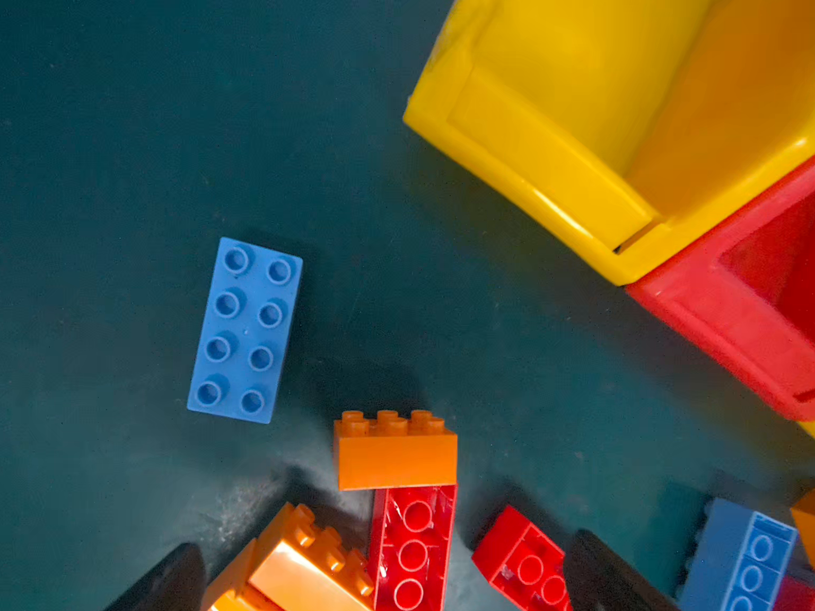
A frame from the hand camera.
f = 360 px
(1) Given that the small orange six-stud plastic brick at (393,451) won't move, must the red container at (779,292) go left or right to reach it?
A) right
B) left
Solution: B) left
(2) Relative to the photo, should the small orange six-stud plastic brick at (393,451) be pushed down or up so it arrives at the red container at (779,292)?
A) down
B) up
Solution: B) up
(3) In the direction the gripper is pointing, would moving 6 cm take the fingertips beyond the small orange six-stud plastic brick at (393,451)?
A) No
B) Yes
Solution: B) Yes
